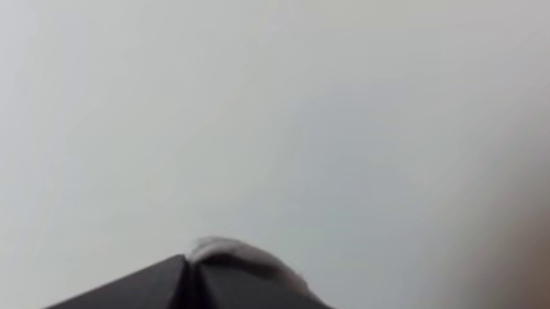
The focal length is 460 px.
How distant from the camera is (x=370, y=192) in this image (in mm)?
319

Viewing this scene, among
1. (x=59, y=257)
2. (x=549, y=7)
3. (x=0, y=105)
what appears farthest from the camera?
(x=59, y=257)

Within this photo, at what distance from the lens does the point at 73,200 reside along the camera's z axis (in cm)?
33.4

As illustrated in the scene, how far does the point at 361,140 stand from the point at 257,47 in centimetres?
9.0

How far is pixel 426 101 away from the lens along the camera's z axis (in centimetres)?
28.6

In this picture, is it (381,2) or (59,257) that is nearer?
(381,2)

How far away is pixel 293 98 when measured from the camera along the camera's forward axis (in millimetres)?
290

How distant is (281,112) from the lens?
29.5 cm

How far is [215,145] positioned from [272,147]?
3.8 cm

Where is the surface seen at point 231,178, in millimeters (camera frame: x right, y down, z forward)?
(-29, 16, 317)

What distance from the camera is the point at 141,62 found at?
282 millimetres

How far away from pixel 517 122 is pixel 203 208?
23.3 centimetres

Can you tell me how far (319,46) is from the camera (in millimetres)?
273

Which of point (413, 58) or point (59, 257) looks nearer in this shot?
point (413, 58)

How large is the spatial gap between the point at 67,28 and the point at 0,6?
5.5cm

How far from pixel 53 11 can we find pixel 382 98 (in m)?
0.220

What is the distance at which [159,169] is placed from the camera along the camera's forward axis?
0.317 meters

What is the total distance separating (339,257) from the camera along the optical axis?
1.136 ft

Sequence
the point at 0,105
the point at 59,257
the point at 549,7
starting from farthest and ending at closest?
the point at 59,257 > the point at 0,105 > the point at 549,7

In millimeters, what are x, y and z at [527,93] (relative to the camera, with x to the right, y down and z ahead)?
(175, -40, 280)

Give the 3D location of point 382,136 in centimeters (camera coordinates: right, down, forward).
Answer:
(7.1, -1.2, 29.9)

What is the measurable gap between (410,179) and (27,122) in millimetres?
278
